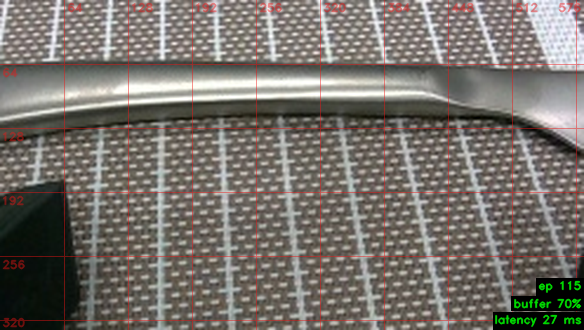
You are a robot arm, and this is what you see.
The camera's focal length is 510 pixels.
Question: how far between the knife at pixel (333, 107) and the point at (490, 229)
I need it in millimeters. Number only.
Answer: 40

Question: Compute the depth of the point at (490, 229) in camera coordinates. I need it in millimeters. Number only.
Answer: 102

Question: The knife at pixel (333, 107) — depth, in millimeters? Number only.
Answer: 110

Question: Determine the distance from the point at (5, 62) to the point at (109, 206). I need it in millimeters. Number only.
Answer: 45

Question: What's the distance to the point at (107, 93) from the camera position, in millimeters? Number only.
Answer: 106

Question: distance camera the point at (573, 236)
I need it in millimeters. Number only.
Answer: 101

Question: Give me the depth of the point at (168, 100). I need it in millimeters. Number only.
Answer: 107

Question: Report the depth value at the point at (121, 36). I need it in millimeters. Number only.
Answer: 120

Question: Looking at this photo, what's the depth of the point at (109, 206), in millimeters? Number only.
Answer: 101

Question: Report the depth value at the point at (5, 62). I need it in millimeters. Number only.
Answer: 115

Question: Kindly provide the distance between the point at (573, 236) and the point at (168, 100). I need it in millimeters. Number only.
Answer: 86

